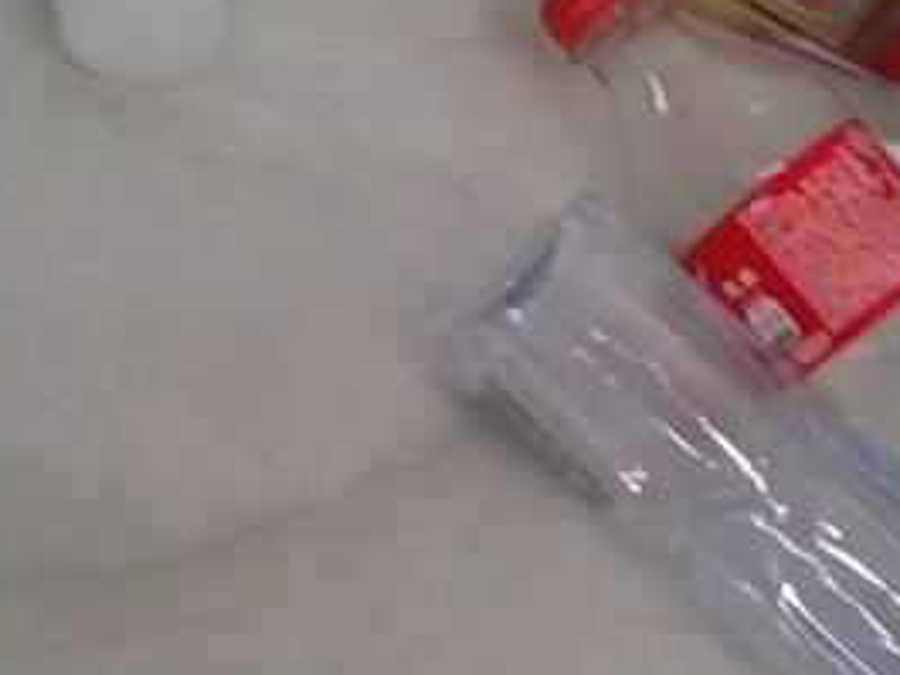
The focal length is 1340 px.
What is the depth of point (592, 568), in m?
0.321
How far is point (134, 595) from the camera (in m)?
0.270
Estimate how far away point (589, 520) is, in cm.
32.7
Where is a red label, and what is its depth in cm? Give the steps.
Position in the image: (830, 242)
Endpoints: (761, 181), (880, 320)
Size in the image = √((880 − 761)² + (320 − 181)²) = 183 px
Real size ≈ 4.5 cm
Depth = focal length × real size / size in the image = 1340 × 4.5 / 183 = 33.0 cm
